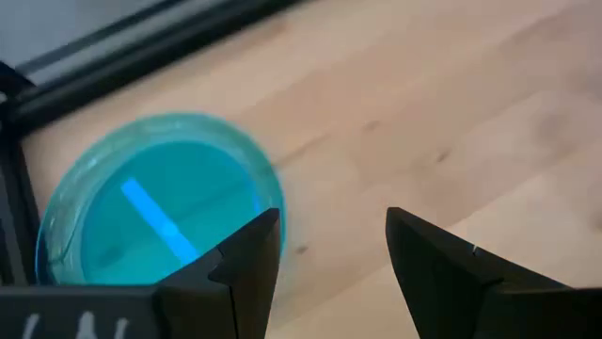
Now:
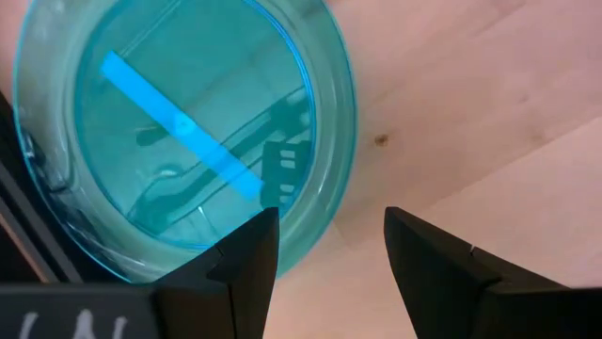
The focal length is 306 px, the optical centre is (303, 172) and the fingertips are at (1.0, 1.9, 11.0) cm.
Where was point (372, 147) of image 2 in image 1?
[294, 255]
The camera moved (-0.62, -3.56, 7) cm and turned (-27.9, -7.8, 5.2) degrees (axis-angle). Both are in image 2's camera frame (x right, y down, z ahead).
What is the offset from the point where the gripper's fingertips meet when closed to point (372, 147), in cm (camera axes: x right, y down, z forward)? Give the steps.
Same point in image 1: (294, 255)
Lens distortion: small
With the camera's turn undone = (294, 255) rotated by (27.9, 7.8, -5.2) degrees = (337, 101)
Parallax in y = 101 − 147 = -46 px
Pixels from centre = 101 − 172 = -71 px
Depth = (focal length × move down − pixels from centre × move ahead) / parallax = (306 × (-3.56) − (-71) × 7) / (-46) = (-1089.36 − (-497)) / (-46) = -592.36 / (-46) = 12.9 cm
Right of the camera = (x − centre x) × depth / focal length = (372 − 303) × 12.9 / 306 = 2.9 cm
Down from the camera = (y − centre y) × depth / focal length = (147 − 172) × 12.9 / 306 = -1.1 cm
Offset = (right, down, depth) − fingertips = (2.9, -1.1, 12.9) − (1.0, 1.9, 11.0) = (1.9, -3.0, 1.9) cm
Between the fingers? no
